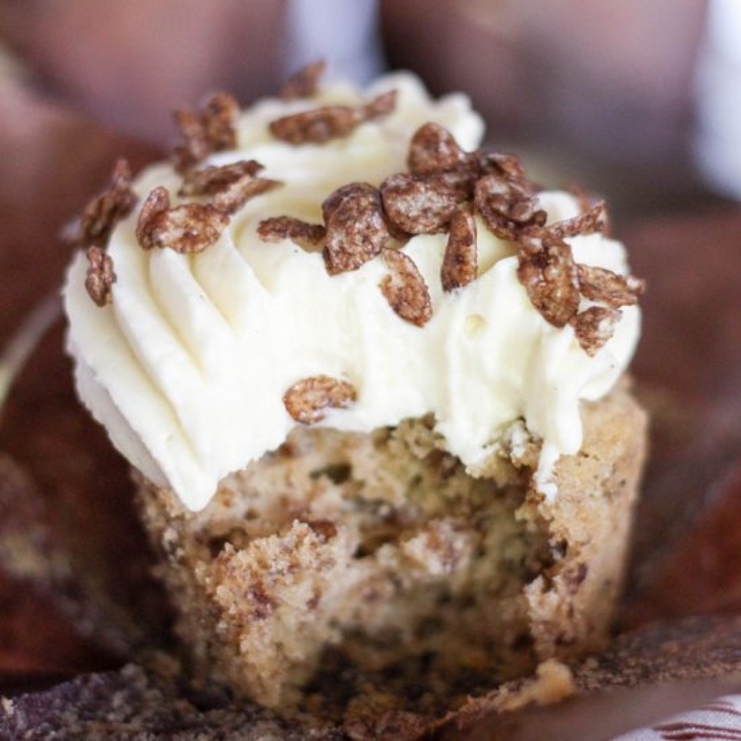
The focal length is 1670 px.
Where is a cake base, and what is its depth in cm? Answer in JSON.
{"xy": [398, 563], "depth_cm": 19.3}
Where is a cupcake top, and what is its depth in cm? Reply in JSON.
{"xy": [340, 284], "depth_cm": 17.8}
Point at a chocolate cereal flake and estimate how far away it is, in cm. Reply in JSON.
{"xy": [329, 121], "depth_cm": 20.2}
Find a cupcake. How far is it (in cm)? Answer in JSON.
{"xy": [361, 395], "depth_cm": 18.2}
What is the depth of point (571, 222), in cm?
18.2
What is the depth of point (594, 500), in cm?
18.6
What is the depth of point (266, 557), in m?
0.183
